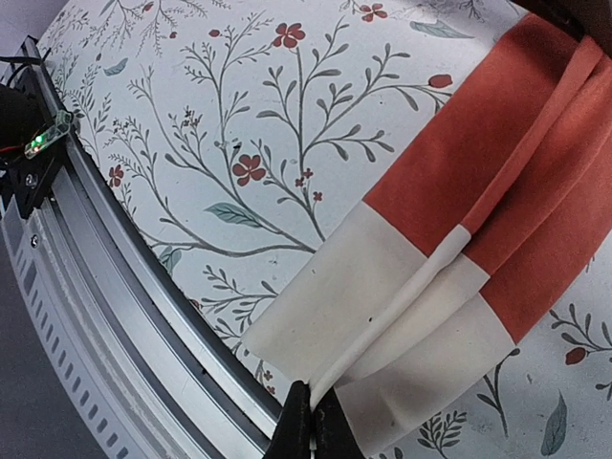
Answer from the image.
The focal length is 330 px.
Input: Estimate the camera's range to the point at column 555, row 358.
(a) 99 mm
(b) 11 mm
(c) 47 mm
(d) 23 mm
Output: a
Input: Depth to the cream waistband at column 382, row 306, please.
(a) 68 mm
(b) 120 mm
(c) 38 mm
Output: b
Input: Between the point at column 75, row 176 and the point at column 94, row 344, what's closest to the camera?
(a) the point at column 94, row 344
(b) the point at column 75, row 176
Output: a
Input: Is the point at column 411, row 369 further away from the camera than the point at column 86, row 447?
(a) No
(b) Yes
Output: a
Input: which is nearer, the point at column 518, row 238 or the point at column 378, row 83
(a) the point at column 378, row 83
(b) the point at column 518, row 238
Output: b
